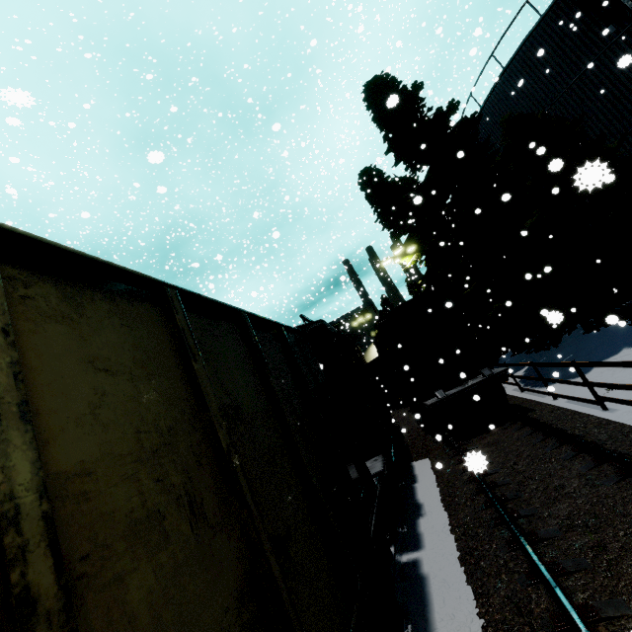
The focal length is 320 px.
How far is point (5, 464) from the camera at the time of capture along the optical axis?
971mm

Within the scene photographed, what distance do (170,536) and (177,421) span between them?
58 centimetres

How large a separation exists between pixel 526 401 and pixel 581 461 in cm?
617

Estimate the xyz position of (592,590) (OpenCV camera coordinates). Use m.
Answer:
(3.06, 3.02, 3.49)

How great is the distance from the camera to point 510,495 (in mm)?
5961

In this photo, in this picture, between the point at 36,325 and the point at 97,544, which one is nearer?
the point at 97,544

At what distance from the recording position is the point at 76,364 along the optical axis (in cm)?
144

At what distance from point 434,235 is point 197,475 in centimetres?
2111

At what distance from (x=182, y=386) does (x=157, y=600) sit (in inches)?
41.6

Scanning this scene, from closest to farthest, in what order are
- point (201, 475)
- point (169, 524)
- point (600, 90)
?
point (169, 524), point (201, 475), point (600, 90)

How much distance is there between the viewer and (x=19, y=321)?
4.27ft

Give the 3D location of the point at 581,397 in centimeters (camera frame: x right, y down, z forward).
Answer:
(794, 244, 946)

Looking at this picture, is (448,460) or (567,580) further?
(448,460)

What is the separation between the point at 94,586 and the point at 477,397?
469 cm

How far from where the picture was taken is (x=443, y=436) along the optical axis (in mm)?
11375

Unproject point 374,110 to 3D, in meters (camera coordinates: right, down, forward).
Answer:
(3.13, -10.98, 16.86)

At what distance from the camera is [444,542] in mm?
5688

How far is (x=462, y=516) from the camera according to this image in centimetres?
617

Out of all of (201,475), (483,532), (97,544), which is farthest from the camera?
(483,532)

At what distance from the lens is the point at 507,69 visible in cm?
1514

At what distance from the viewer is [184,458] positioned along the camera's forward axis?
1.75m

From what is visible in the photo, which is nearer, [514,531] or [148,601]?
[148,601]

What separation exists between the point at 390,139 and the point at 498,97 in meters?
5.69
